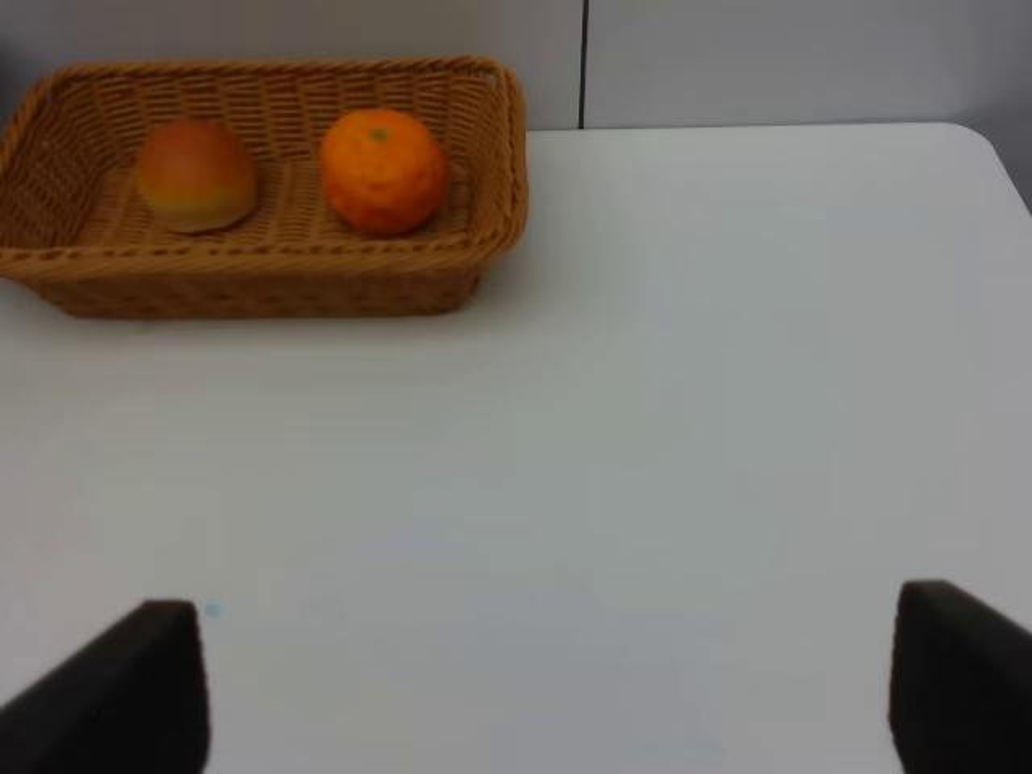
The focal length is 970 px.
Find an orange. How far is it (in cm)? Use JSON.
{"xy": [381, 160], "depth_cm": 53.6}
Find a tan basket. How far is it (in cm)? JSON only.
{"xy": [113, 265], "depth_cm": 47.8}
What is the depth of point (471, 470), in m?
0.47
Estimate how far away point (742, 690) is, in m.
0.39
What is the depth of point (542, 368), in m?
0.51
